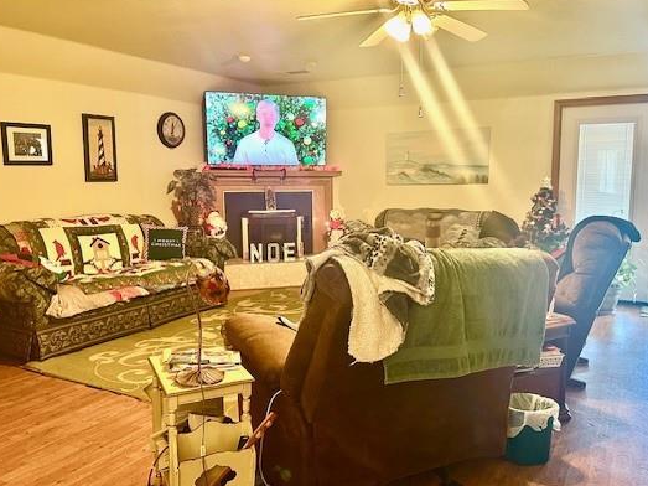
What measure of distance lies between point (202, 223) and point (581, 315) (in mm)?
4210

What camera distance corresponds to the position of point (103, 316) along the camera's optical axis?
440cm

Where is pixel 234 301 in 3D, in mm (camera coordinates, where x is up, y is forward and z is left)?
(-613, 5784, 927)

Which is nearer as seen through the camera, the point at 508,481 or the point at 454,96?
the point at 508,481

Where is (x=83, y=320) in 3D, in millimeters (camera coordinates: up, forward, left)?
(-592, 4274, 1834)

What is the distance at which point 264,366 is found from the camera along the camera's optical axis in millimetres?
2239

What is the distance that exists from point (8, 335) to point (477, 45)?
15.1 feet

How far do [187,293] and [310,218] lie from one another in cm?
237

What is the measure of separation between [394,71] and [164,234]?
3116mm

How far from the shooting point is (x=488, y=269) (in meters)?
2.14

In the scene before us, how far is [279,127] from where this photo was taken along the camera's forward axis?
6.70 metres

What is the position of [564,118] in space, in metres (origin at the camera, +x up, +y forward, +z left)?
(1.33, 5.84, -2.56)

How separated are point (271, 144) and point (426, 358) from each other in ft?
16.4

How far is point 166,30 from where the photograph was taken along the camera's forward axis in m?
4.56

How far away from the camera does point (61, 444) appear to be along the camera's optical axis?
2785mm

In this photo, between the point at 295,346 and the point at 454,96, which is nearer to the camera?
the point at 295,346

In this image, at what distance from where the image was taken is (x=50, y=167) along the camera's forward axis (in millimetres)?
5235

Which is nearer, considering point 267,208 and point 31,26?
point 31,26

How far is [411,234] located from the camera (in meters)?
6.48

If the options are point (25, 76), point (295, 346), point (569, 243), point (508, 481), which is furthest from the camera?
point (25, 76)

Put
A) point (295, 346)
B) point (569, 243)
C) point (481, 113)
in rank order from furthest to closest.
point (481, 113)
point (569, 243)
point (295, 346)

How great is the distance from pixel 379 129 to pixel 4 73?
407 centimetres

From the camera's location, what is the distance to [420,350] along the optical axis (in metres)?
2.03
